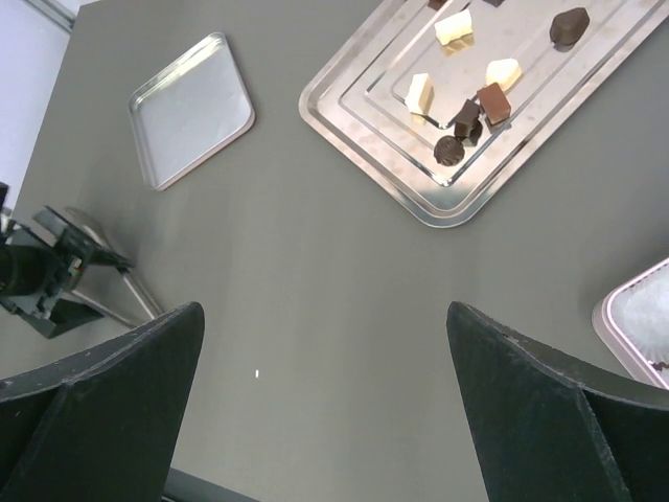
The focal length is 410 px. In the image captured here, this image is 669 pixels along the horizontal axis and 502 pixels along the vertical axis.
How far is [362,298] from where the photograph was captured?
409 millimetres

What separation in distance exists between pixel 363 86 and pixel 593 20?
232mm

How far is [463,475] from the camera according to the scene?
33.6 cm

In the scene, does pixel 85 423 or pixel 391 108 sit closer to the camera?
pixel 85 423

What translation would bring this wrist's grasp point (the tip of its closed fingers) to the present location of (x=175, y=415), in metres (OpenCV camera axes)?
(-0.044, 0.028, -0.027)

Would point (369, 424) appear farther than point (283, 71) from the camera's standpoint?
No

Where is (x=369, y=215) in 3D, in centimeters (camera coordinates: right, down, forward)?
(3.7, -4.0, 42.8)

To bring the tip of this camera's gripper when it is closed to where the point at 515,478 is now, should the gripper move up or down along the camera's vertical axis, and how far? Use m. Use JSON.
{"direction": "down", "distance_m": 0.033}

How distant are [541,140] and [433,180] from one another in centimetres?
10.3

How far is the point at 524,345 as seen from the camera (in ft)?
0.335

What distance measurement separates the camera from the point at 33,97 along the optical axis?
75.9 cm

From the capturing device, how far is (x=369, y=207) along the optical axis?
1.413 ft

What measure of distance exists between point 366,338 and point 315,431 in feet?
0.337

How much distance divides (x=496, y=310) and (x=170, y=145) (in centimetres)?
47.6

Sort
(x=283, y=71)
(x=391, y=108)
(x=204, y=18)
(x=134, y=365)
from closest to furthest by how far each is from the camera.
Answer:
1. (x=134, y=365)
2. (x=391, y=108)
3. (x=283, y=71)
4. (x=204, y=18)

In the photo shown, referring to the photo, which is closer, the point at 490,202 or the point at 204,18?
the point at 490,202

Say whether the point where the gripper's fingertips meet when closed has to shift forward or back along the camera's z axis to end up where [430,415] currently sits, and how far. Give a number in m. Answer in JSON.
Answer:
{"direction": "forward", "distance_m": 0.208}

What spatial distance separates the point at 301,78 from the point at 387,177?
0.625 feet

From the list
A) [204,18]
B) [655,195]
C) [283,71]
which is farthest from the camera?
[204,18]

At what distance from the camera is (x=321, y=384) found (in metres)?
0.403

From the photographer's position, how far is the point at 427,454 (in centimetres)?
35.1

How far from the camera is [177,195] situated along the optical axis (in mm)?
546

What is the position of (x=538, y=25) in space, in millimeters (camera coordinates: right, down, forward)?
(206, -230, 407)

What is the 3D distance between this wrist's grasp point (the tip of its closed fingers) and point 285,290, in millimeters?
301

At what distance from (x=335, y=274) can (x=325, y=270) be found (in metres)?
0.012

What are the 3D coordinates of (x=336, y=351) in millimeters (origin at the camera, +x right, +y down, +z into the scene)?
(2, 96, 406)

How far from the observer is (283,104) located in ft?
1.681
